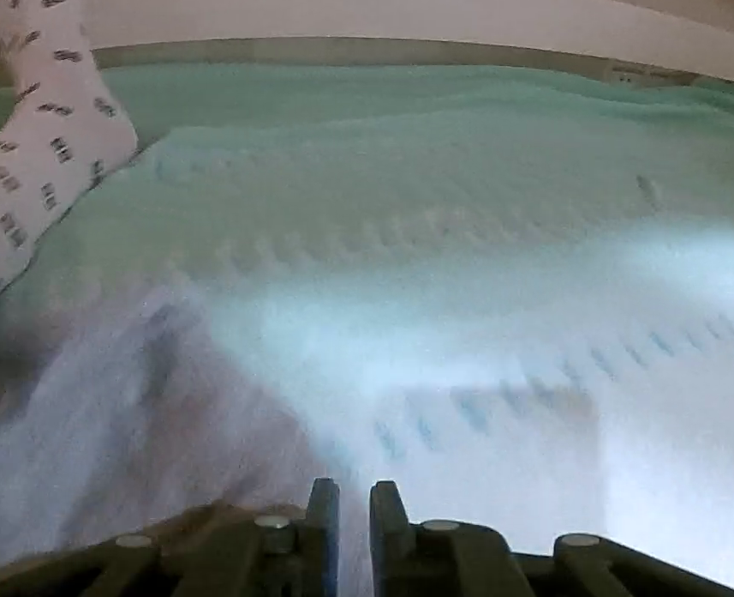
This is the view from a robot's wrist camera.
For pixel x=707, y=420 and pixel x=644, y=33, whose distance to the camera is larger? The more distant is pixel x=644, y=33.
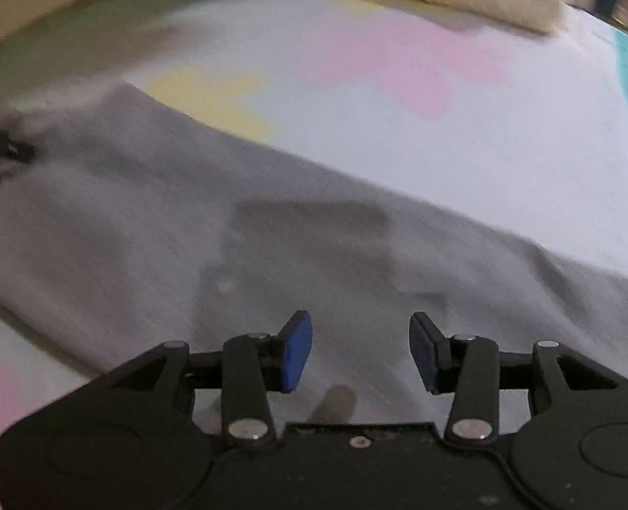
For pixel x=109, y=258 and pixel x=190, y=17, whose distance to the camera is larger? The more distant is pixel x=190, y=17.
